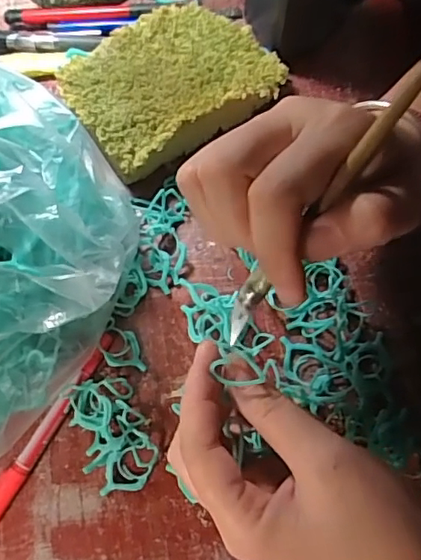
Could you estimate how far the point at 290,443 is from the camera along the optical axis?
221 millimetres

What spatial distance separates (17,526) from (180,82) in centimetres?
29.2

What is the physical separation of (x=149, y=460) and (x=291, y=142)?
0.20 m

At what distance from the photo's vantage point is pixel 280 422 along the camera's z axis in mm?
227

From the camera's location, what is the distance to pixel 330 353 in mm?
337

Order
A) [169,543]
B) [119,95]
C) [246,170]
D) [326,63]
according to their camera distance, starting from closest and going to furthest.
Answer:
[246,170] < [169,543] < [119,95] < [326,63]

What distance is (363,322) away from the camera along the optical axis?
348 mm

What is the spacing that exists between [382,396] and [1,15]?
1.300 feet

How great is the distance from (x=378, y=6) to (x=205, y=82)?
17.4 centimetres

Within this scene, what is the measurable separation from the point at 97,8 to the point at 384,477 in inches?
15.08

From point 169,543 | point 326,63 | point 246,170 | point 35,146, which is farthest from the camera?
point 326,63

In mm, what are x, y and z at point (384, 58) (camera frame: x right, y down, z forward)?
(133, -170, 424)

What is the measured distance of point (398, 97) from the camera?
7.44 inches

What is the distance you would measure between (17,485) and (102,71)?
267 millimetres

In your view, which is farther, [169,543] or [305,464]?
[169,543]

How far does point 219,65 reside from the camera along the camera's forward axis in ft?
1.21

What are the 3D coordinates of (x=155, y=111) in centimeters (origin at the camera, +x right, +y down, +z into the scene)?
(-3.5, -10.8, 35.2)

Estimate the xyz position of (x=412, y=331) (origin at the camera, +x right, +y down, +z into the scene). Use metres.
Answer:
(0.128, 0.033, 0.345)

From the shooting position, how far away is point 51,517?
1.021 ft

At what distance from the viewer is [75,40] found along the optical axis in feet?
1.35

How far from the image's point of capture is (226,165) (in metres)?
0.20

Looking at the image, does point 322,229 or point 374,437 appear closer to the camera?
point 322,229
